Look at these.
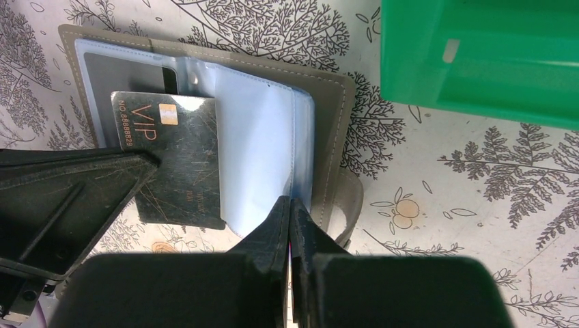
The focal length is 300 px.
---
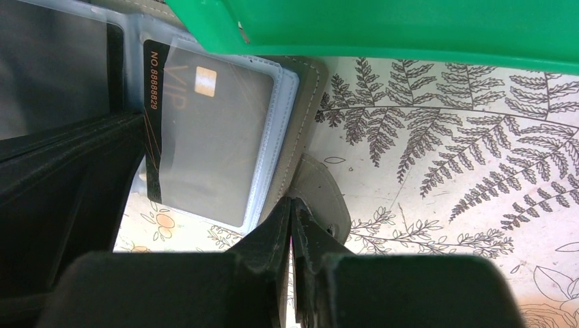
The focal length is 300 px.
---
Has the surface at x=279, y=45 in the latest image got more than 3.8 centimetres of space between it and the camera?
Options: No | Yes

Yes

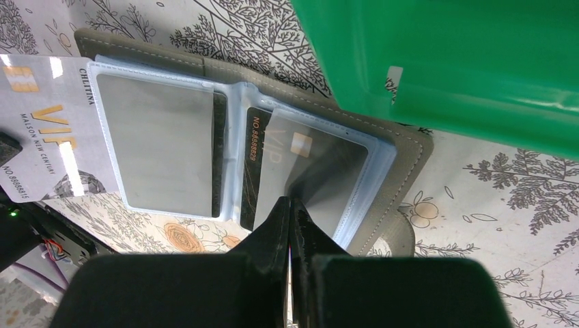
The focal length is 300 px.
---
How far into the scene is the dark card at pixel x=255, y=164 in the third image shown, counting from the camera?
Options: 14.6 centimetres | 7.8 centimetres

14.6 centimetres

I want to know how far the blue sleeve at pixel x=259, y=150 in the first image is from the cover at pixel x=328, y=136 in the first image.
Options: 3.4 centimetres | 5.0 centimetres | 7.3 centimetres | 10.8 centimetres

3.4 centimetres

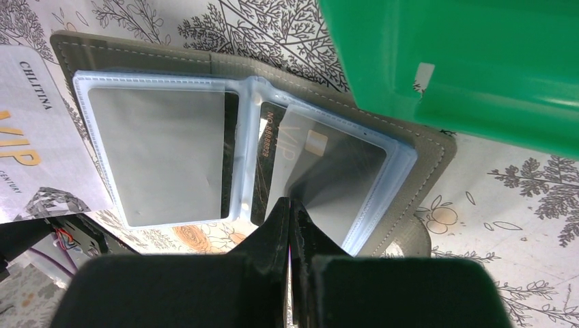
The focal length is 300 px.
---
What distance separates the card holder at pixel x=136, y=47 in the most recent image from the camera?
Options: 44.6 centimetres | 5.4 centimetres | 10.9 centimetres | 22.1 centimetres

10.9 centimetres

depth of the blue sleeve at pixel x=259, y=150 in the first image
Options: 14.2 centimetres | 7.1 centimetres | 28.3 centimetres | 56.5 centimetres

14.2 centimetres

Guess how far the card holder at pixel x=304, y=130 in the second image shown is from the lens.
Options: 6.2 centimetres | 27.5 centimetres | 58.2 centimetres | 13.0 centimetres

13.0 centimetres

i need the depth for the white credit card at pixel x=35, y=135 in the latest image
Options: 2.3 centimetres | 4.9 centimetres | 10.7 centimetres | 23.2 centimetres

10.7 centimetres

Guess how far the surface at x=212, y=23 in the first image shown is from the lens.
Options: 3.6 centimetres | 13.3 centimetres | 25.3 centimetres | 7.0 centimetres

13.3 centimetres

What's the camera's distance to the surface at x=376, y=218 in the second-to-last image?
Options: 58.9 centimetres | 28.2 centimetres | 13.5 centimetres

13.5 centimetres

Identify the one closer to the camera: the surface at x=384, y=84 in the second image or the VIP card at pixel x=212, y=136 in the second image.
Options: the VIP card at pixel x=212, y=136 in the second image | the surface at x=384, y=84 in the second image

the surface at x=384, y=84 in the second image

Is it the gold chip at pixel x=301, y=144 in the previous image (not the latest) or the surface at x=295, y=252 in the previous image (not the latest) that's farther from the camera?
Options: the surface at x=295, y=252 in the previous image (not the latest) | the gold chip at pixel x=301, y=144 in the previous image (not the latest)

the gold chip at pixel x=301, y=144 in the previous image (not the latest)

